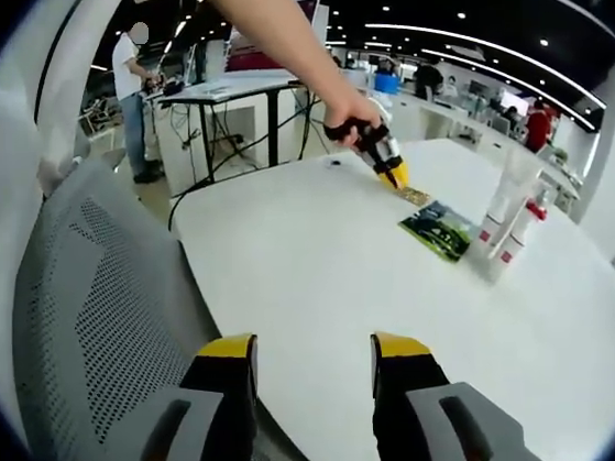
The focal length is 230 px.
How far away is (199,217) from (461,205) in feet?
1.77

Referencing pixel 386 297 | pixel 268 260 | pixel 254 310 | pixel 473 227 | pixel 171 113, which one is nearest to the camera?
pixel 254 310

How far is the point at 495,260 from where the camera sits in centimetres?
25.8

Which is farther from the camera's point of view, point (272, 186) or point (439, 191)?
point (439, 191)

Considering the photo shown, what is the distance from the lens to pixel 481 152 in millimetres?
1696

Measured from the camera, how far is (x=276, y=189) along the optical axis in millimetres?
425

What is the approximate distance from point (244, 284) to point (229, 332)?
6.4cm

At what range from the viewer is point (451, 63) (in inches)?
144.20

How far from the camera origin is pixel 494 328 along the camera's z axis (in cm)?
21.6

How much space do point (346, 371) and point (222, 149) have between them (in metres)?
2.42

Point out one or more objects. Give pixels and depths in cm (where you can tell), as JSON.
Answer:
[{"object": "gold sachet", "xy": [413, 196], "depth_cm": 45.3}, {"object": "grey mesh chair", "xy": [102, 305]}, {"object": "green packet", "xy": [435, 229], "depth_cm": 36.2}]

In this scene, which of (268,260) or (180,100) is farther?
(180,100)

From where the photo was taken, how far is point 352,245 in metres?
0.32

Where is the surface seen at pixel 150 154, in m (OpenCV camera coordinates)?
(-1.631, -0.792, 1.918)

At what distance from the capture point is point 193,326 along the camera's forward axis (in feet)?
0.69

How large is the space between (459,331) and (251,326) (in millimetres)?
243

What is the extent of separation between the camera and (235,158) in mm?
2107

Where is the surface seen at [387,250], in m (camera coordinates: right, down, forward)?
(0.116, 0.028, 0.323)
